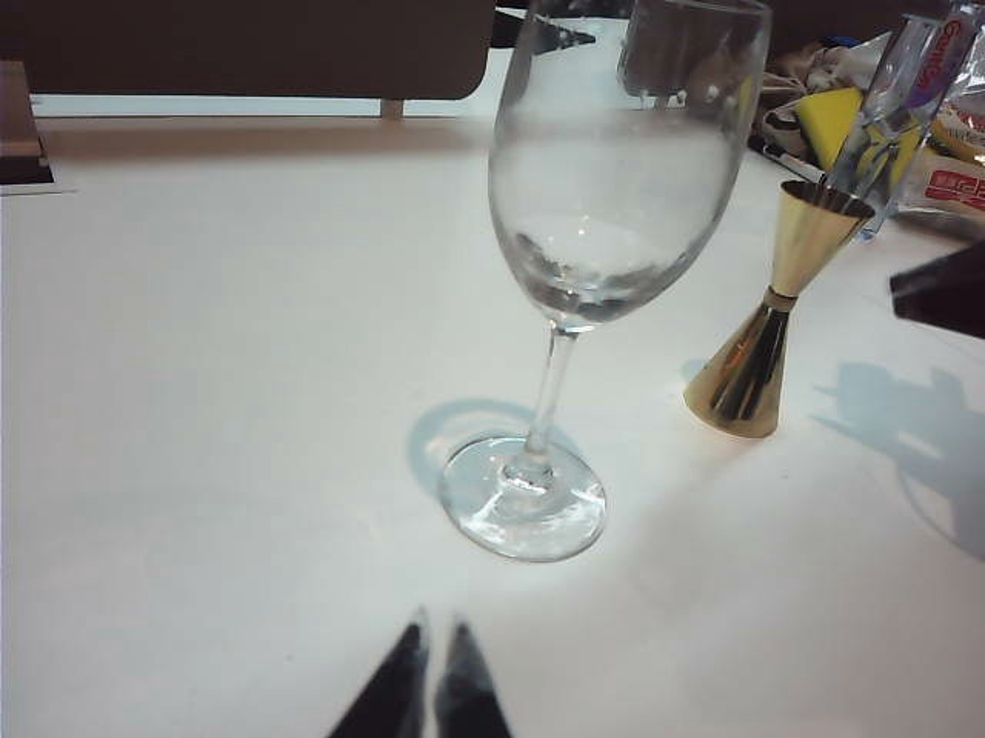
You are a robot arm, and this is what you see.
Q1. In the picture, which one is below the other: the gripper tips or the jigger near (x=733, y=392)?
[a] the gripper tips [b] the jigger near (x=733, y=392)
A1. a

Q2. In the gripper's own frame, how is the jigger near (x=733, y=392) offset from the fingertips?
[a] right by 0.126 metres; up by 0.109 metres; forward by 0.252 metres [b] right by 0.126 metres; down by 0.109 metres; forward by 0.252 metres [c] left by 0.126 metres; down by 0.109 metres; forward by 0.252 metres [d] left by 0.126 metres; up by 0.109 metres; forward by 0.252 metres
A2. b

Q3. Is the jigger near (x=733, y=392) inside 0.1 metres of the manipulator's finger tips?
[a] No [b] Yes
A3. a

